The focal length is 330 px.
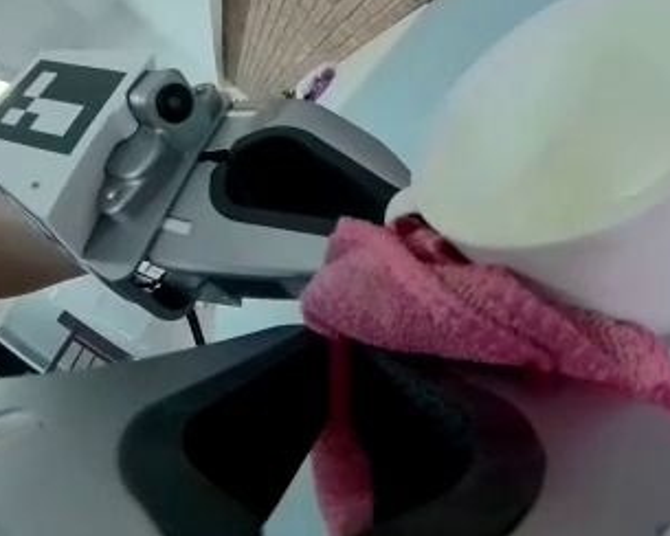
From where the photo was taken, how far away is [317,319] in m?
0.112

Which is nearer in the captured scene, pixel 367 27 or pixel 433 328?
pixel 433 328

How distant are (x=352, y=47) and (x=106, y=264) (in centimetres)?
105.4

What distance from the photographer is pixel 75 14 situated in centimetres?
184.3

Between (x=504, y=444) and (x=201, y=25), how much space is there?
6.087 ft

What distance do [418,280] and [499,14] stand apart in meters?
0.365

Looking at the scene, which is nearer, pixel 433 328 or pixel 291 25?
pixel 433 328

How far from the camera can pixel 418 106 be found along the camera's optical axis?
0.328 metres

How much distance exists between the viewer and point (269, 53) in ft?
4.690

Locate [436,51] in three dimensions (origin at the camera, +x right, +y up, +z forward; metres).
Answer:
(0.136, 0.280, 0.362)

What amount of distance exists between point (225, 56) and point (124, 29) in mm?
1137

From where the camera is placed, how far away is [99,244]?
13.3 cm

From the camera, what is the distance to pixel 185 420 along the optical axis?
0.063m

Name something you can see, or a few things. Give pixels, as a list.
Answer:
- pink cloth (495, 306)

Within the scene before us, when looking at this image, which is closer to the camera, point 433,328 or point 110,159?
point 433,328

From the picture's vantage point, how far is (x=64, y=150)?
10.9cm

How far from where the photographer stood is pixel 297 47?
115.2 centimetres

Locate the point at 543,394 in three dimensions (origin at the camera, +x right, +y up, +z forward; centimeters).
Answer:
(4.9, -3.3, 7.4)
